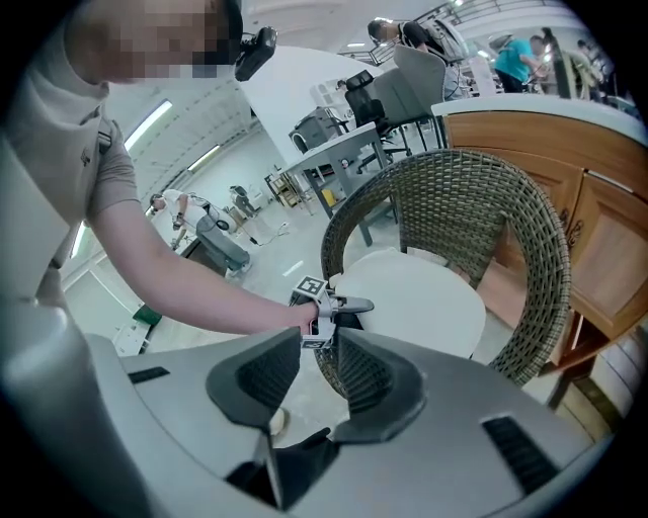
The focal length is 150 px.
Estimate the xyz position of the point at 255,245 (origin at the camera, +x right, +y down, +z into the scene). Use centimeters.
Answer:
(-116.9, -17.8, 255.8)

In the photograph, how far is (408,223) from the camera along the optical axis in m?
0.397

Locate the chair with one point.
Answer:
(485, 202)

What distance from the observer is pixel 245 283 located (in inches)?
68.21

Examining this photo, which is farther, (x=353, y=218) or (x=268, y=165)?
(x=268, y=165)

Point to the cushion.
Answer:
(415, 299)

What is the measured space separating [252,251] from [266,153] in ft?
13.541

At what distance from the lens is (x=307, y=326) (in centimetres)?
30.0

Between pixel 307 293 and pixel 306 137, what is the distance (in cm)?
275.2

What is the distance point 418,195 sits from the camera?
335mm

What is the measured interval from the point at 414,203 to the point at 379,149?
750mm

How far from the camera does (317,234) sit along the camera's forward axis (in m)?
1.735

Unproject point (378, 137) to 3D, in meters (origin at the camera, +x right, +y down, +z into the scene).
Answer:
(0.356, -0.756, 0.800)

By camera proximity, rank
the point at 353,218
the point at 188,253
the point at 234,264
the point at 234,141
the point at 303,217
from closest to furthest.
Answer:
the point at 353,218 < the point at 188,253 < the point at 234,264 < the point at 303,217 < the point at 234,141

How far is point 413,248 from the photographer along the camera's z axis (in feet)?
1.434

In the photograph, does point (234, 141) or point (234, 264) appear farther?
point (234, 141)

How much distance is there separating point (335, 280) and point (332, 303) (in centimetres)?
16.7

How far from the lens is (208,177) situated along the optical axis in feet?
13.382

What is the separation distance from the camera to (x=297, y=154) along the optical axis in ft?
8.121
